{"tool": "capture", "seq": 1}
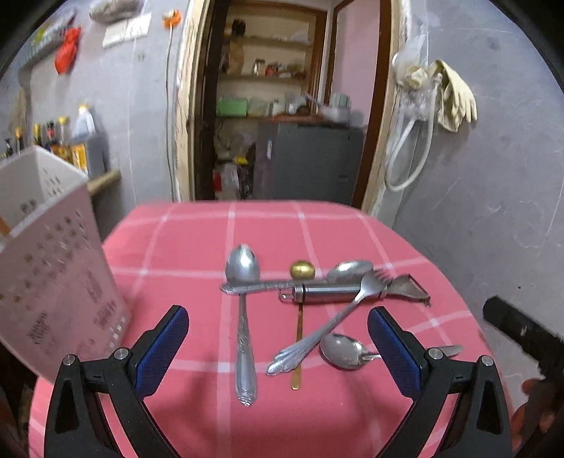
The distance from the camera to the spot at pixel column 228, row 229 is twenty-eight centimetres.
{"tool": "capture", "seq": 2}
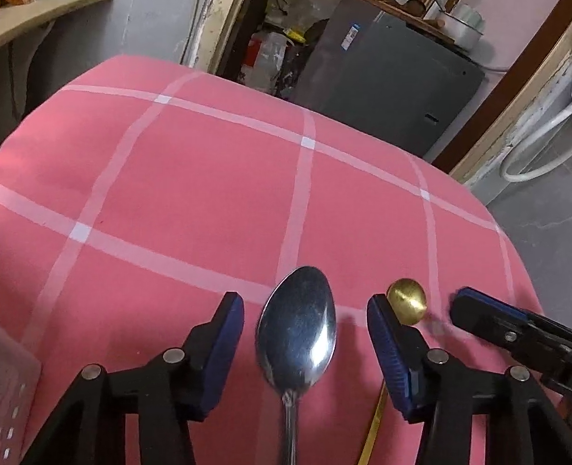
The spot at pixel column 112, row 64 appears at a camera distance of nineteen centimetres.
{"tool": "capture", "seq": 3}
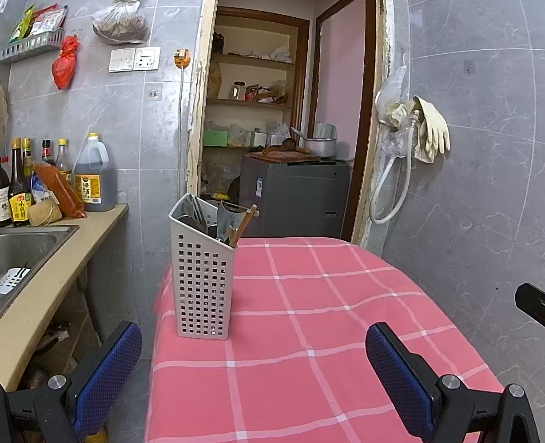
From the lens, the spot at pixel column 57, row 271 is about thirty-nine centimetres away.
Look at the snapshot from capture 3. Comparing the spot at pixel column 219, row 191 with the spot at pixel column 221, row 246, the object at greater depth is the spot at pixel column 219, row 191.
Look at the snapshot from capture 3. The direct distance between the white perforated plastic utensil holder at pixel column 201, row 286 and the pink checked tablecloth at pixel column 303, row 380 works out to sixteen centimetres.
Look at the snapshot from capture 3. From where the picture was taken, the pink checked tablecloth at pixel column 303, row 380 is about twenty-seven centimetres away.
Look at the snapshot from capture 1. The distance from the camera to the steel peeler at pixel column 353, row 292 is twenty centimetres.
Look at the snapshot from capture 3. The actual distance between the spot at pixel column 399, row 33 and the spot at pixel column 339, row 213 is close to one hundred three centimetres.
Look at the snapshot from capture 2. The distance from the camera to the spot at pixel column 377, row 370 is thirteen centimetres.
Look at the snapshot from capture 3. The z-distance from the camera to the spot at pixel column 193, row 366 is twenty-eight centimetres.
